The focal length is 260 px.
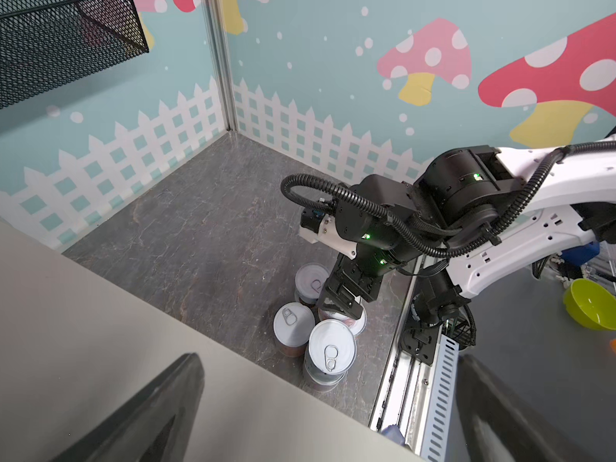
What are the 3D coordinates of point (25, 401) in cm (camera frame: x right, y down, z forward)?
(-15.3, 8.6, 15.6)

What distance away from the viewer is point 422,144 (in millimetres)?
634

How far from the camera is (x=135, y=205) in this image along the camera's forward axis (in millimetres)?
686

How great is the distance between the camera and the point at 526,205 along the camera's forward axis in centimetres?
22.8

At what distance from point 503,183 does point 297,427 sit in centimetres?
25.6

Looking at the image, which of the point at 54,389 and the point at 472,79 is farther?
the point at 472,79

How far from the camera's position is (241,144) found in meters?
0.859

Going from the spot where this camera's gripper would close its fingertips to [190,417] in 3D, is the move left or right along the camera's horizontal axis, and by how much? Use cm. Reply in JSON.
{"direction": "left", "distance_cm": 4.7}

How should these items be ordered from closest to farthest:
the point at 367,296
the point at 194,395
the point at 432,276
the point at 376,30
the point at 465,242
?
the point at 194,395 → the point at 465,242 → the point at 367,296 → the point at 432,276 → the point at 376,30

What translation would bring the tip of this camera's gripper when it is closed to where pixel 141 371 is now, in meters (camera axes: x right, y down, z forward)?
(-0.107, 0.031, 0.071)

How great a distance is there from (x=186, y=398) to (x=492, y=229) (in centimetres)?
26.3

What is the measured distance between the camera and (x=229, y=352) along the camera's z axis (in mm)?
175

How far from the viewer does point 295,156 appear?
35.05 inches

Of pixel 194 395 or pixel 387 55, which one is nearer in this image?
pixel 194 395

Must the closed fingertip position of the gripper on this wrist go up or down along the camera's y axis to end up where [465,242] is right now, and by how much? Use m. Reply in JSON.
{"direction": "up", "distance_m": 0.037}

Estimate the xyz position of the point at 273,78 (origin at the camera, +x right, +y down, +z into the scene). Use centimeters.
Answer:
(-9.4, -40.9, 73.6)

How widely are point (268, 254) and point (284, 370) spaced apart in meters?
0.240

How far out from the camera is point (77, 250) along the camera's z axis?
0.606m

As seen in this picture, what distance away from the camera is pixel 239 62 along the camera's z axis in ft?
2.499

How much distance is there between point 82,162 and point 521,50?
911mm

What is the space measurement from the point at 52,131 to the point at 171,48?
1.036 ft

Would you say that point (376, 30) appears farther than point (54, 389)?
Yes

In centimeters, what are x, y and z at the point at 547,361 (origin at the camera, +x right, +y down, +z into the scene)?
(50.5, 25.7, 51.2)

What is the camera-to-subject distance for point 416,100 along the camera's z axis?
0.576m

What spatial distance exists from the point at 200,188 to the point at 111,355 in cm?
61.8

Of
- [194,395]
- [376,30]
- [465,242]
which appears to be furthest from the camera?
[376,30]

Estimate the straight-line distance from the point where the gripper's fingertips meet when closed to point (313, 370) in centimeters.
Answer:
34.8
